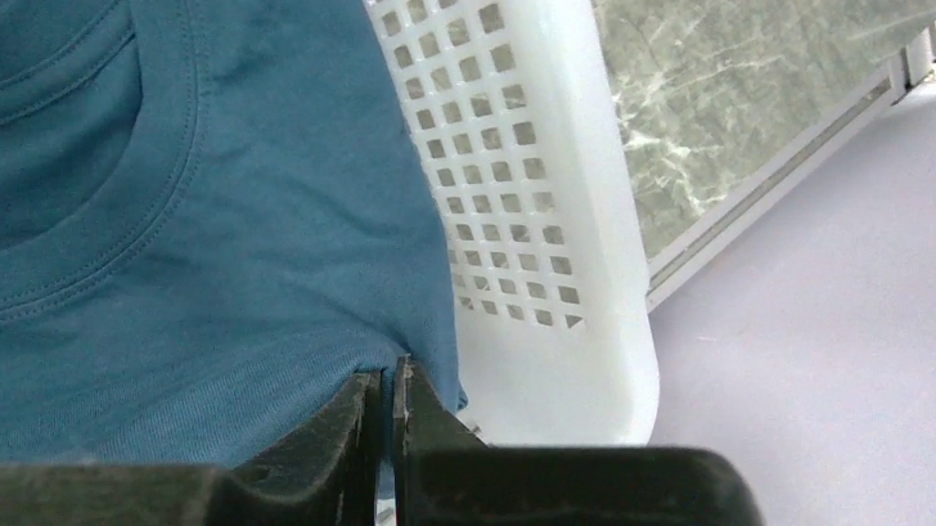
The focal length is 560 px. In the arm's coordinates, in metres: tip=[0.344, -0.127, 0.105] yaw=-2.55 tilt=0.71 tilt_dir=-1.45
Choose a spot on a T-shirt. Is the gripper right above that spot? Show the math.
T-shirt: pixel (144, 264)
Where the gripper would land: (342, 324)
Offset right in the picture: about -0.063 m
Offset up in the picture: about 0.023 m
Picture right, in the arm's axes = (cos(yaw), sin(yaw)) = (cos(-2.55), sin(-2.55)) = (-0.830, -0.558)
Picture up, in the arm's axes = (-sin(yaw), cos(yaw)) = (0.558, -0.830)
Move = offset right * picture right + offset up * picture up = -0.063 * (-0.830, -0.558) + 0.023 * (0.558, -0.830) = (0.065, 0.016) m
Target = tip + move = (0.344, -0.127) + (0.065, 0.016) = (0.409, -0.111) m
Length of the move = sqrt(0.065^2 + 0.016^2) = 0.067 m
Lined up (within 0.02 m)? 0.067 >= 0.02, so no
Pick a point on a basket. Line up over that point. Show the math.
Basket: pixel (496, 63)
Where the gripper would land: (342, 324)
Offset right in the picture: about 0.035 m
Offset up in the picture: about 0.081 m
Picture right, in the arm's axes = (cos(yaw), sin(yaw)) = (cos(-2.55), sin(-2.55)) = (-0.830, -0.558)
Picture up, in the arm's axes = (-sin(yaw), cos(yaw)) = (0.558, -0.830)
Move = offset right * picture right + offset up * picture up = 0.035 * (-0.830, -0.558) + 0.081 * (0.558, -0.830) = (0.016, -0.087) m
Target = tip + move = (0.344, -0.127) + (0.016, -0.087) = (0.360, -0.214) m
Length of the move = sqrt(0.016^2 + (-0.087)^2) = 0.088 m
Lined up before the move (within 0.02 m)? 0.088 >= 0.02, so no
